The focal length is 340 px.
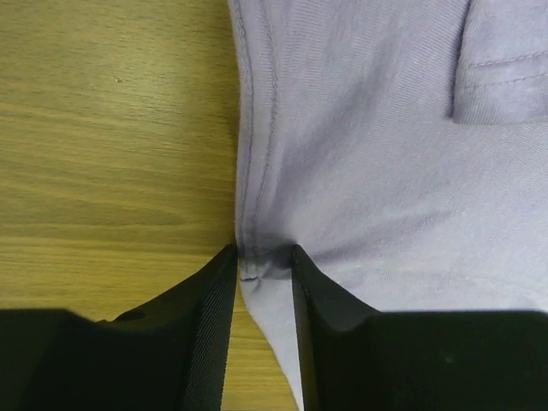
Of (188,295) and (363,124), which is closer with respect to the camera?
(188,295)

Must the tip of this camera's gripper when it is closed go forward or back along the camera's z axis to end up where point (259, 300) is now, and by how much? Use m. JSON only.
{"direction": "forward", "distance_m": 0.021}

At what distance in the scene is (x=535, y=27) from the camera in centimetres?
10.4

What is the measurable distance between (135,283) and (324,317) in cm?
11.9

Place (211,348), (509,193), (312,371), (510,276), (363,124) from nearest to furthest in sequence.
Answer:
(312,371) → (211,348) → (363,124) → (509,193) → (510,276)

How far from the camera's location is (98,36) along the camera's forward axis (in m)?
0.098

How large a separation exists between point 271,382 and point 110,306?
0.121 m

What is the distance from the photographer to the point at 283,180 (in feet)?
0.417

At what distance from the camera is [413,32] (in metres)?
0.101

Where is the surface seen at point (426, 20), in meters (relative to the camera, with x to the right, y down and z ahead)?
(0.045, -0.057, 0.099)

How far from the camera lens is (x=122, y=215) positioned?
136 millimetres

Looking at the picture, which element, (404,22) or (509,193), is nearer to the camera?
(404,22)

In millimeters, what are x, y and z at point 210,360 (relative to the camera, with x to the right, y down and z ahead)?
(-18, 42, 93)

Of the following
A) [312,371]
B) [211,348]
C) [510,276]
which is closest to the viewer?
[312,371]

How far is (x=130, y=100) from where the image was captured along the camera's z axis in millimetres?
109

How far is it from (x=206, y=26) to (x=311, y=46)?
1.24 inches

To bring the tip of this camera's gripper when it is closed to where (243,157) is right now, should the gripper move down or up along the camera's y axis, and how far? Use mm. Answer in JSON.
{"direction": "up", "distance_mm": 38}

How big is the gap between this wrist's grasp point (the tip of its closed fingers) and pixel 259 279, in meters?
0.018

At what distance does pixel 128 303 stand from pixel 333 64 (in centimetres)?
14.5

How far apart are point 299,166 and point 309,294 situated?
0.052 m

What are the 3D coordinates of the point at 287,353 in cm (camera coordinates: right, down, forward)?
(0.7, 8.9, 20.6)

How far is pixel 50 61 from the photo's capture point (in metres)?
0.100

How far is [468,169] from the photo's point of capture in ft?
0.436

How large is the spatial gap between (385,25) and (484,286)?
148mm

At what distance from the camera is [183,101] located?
111mm

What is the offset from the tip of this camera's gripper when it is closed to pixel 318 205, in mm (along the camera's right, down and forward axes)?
(24, -21, -13)

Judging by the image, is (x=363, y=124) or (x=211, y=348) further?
(x=363, y=124)
